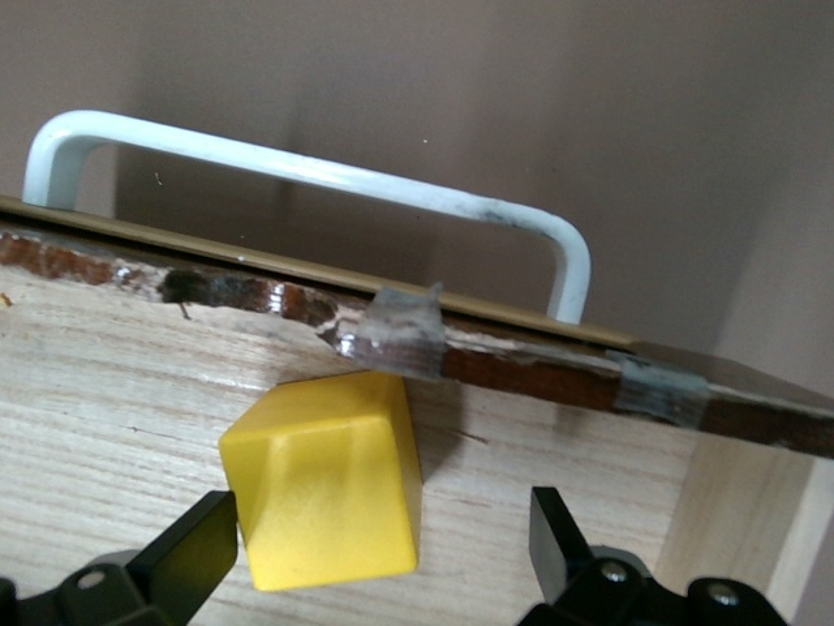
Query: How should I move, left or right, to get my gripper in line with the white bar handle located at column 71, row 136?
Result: Left
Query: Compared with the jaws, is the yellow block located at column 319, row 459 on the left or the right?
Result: Left
